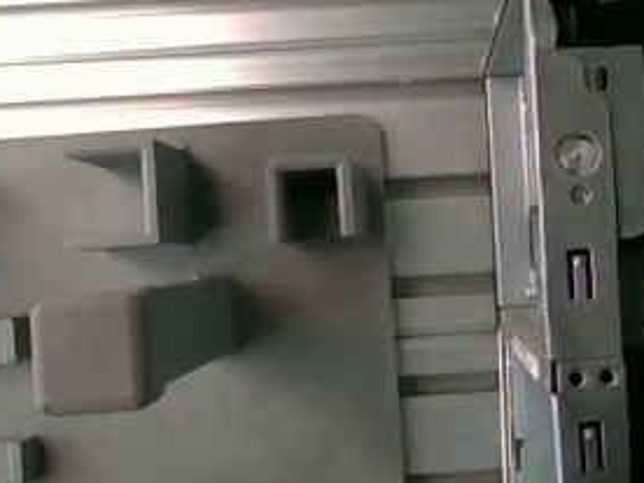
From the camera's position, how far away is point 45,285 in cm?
38.4

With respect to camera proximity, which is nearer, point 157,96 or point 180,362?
point 180,362

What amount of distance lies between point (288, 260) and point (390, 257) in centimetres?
4.1

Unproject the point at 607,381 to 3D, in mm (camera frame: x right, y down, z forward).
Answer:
(63, 31, 198)

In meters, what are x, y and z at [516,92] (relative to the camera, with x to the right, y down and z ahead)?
(0.076, -0.058, 0.354)

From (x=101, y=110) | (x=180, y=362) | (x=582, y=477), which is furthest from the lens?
(x=101, y=110)

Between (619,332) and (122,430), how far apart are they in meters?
0.24

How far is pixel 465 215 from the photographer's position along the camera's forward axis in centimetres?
37.1

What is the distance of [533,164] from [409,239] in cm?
17.1

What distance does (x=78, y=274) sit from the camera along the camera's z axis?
38.2cm

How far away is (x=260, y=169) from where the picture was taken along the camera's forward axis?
375 mm

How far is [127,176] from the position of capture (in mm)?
379

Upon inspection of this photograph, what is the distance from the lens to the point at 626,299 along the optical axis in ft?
0.68

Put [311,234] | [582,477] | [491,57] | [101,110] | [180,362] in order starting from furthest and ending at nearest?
[101,110], [311,234], [491,57], [180,362], [582,477]

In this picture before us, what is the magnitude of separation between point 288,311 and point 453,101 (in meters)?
0.11

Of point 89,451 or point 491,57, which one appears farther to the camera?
point 89,451

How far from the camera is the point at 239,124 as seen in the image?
0.38 meters

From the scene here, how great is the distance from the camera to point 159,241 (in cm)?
34.1

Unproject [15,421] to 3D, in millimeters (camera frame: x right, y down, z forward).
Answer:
(-119, 70, 384)

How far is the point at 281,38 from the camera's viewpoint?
38.0cm

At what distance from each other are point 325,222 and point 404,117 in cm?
5.4

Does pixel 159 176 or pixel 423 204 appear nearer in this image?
pixel 159 176

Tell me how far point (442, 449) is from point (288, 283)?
91mm
